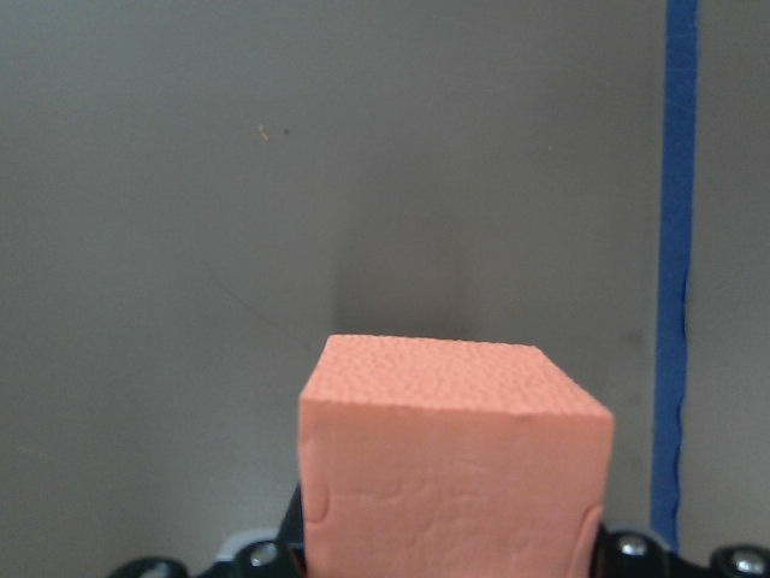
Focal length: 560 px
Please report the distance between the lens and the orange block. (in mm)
114 mm.

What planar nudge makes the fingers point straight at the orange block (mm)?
2 mm to the right; 29 mm up.

